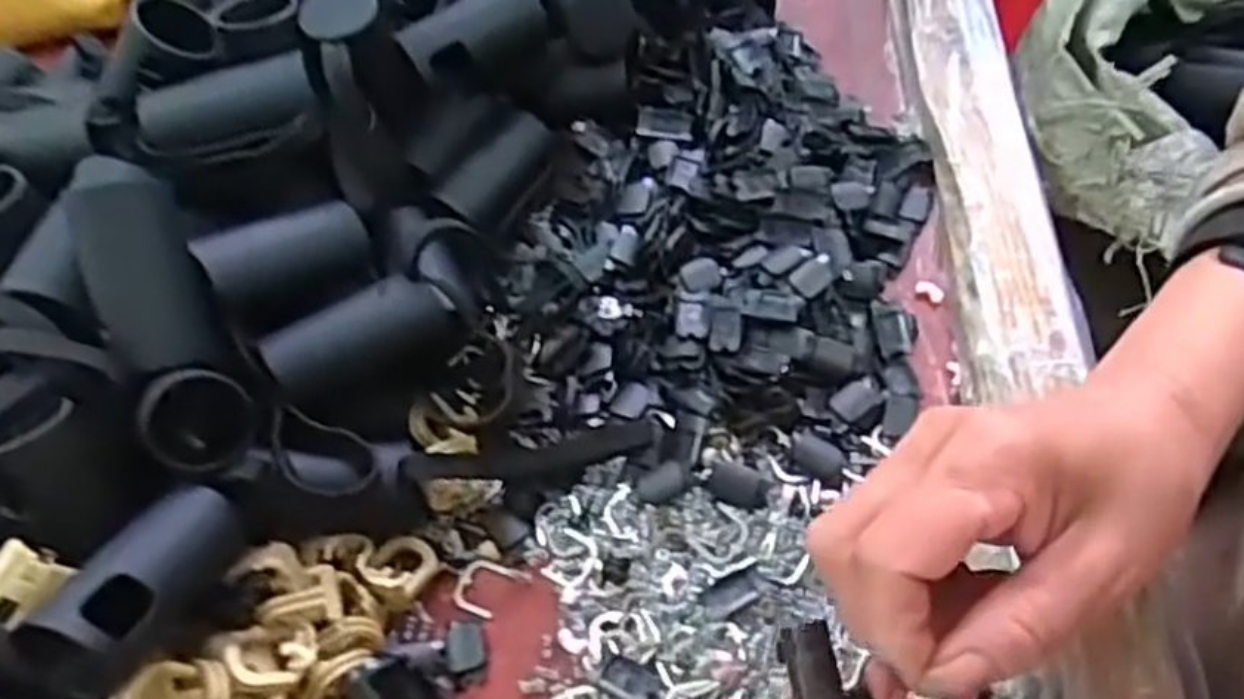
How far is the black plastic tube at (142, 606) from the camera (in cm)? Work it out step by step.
Opposite edges: (44, 680), (233, 506)
True span: about 7.6 cm
Span in pixels = sqrt((233 - 44)^2 + (680 - 506)^2) = 257 px
Focal length: about 960 px
Depth = focal length * true span / span in pixels = 960 * 7.6 / 257 = 28.4 cm
